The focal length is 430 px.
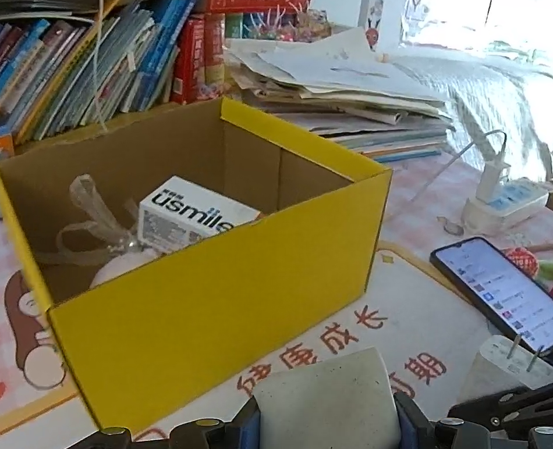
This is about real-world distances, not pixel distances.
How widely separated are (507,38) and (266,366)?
5.949ft

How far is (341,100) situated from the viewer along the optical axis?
55.8 cm

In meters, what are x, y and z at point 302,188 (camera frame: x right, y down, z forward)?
(0.023, -0.032, 0.386)

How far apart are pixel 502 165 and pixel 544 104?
1295mm

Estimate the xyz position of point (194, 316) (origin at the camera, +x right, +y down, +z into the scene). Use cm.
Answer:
(-4.6, 5.0, 23.6)

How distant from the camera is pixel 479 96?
1173 mm

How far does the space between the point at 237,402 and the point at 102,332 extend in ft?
0.38

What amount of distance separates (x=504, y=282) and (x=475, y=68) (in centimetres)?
115.2

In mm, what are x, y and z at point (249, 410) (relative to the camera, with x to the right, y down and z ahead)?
(-9, 56, 124)

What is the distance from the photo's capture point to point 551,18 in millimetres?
1686

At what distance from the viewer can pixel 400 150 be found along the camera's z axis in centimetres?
64.1

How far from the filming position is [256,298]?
0.27 metres

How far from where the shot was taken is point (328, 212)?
27.5 cm

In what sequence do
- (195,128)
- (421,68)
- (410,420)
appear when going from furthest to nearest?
(421,68), (195,128), (410,420)

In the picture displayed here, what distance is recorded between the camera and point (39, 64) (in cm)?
53.0

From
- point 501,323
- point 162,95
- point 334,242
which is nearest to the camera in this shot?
point 334,242

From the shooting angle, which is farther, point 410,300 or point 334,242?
point 410,300

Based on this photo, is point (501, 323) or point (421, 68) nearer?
point (501, 323)

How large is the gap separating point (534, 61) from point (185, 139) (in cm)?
200.9

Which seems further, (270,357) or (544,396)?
(270,357)

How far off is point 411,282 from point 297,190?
0.449 ft

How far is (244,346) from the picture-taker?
0.28 m

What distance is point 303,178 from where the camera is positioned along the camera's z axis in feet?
1.25
